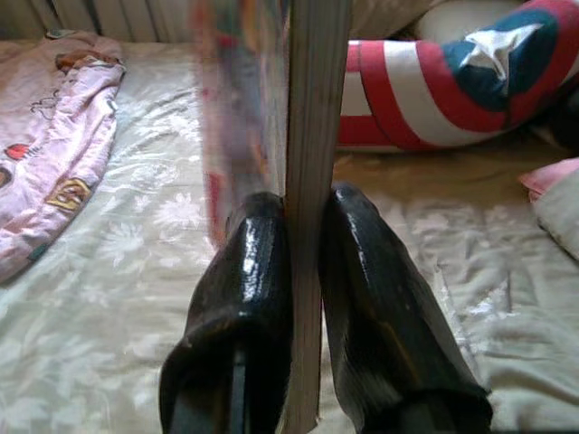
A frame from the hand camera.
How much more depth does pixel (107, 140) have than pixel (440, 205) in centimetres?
11.3
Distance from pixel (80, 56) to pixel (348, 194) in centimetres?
122.0
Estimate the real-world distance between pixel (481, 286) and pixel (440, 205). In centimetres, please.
18.6
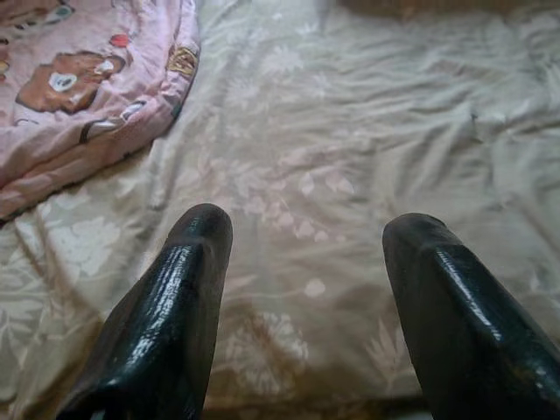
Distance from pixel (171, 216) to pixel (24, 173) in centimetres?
25.5
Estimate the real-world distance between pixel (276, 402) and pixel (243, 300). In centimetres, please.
11.3
